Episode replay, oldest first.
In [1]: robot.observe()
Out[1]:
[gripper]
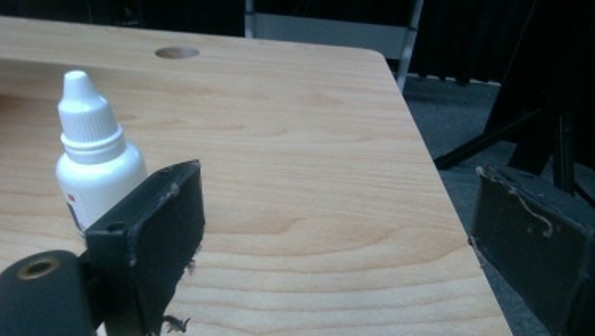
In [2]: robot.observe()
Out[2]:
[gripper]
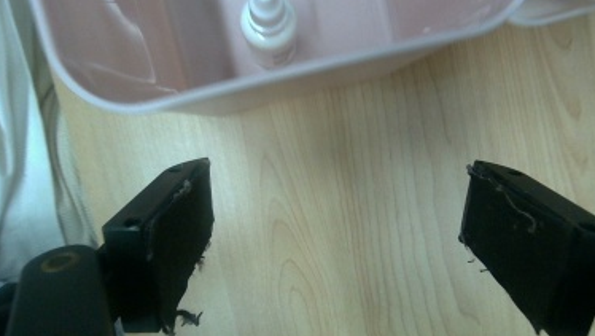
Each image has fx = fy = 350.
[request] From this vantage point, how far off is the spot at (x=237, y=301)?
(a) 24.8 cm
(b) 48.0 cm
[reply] a
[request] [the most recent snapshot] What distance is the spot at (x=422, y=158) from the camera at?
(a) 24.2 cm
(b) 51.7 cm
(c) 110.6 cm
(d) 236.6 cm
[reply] a
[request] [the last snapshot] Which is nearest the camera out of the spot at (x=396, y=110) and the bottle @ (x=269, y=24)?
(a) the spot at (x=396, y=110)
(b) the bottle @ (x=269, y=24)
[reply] b
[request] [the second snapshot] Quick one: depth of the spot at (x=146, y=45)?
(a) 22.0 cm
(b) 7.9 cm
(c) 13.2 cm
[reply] a
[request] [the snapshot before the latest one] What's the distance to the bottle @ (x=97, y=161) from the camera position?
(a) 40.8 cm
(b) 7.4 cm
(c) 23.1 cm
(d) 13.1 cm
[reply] d
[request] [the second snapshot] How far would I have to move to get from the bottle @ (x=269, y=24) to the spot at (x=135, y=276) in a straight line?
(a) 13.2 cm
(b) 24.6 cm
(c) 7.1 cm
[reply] a
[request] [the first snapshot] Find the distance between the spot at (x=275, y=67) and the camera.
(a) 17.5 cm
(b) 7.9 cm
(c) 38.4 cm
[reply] c
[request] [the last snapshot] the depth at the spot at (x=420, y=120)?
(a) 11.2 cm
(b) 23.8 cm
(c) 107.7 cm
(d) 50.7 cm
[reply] b
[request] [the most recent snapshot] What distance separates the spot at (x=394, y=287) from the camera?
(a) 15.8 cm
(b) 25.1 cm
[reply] b
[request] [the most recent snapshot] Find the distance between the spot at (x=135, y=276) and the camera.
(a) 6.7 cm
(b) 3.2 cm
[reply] a
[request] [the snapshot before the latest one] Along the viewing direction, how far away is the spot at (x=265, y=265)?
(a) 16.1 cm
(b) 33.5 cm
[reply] a
